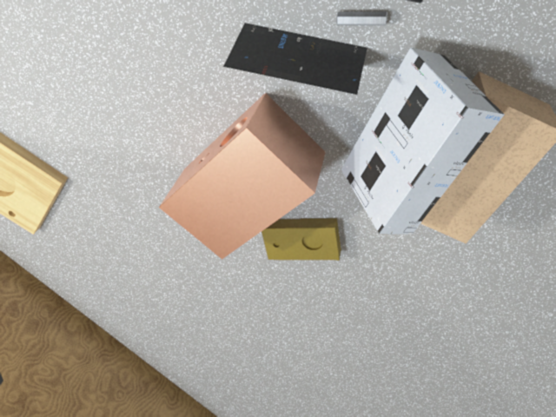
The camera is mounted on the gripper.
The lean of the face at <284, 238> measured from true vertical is 90°.
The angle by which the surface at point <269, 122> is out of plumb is 0°.
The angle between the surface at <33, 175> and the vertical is 90°.
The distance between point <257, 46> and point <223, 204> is 12.3 cm.
